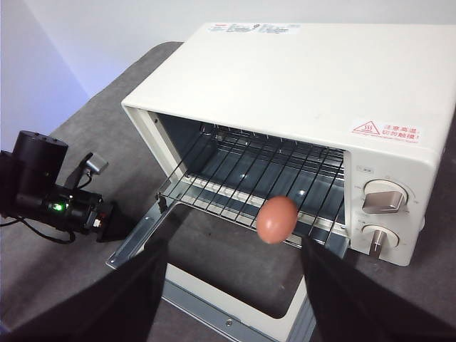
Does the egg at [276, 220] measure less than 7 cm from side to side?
yes

